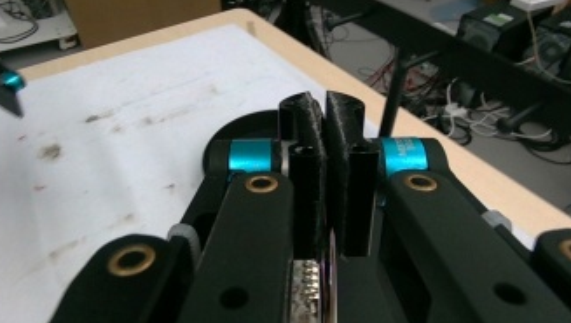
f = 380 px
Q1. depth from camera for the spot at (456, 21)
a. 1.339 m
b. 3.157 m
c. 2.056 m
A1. c

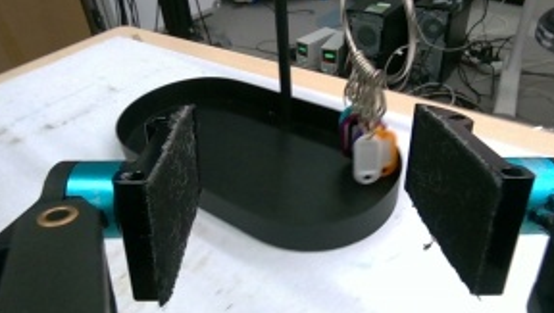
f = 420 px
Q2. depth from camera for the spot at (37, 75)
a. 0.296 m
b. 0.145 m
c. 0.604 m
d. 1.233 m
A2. c

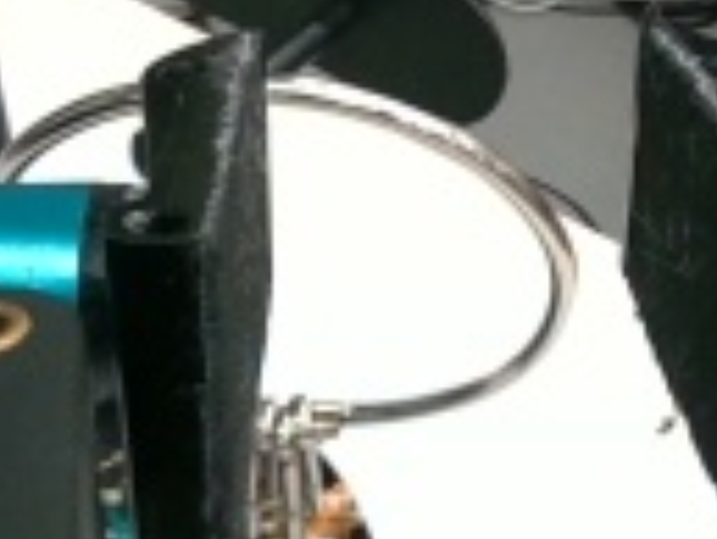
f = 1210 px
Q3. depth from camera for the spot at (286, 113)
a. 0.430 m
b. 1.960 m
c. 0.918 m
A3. a

